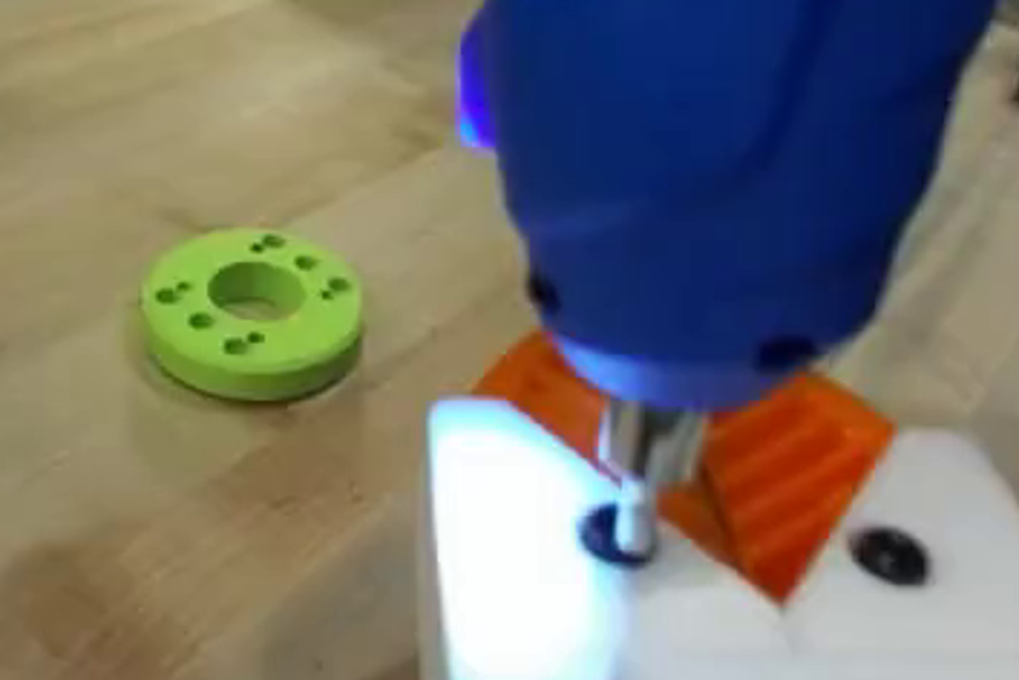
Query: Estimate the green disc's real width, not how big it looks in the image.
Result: roughly 0.083 meters
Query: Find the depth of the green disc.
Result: roughly 0.436 meters
